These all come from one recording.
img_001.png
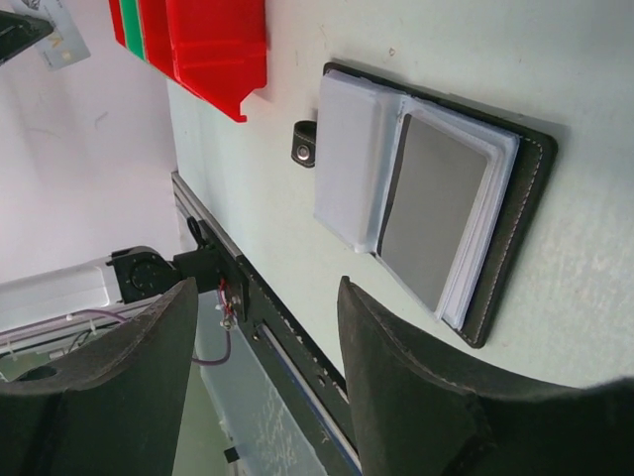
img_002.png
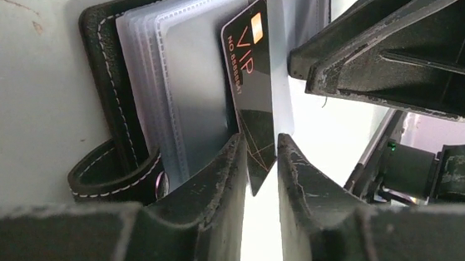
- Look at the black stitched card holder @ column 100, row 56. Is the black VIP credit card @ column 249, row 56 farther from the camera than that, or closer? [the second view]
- farther
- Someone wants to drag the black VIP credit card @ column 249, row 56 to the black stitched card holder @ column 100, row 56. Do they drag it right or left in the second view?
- left
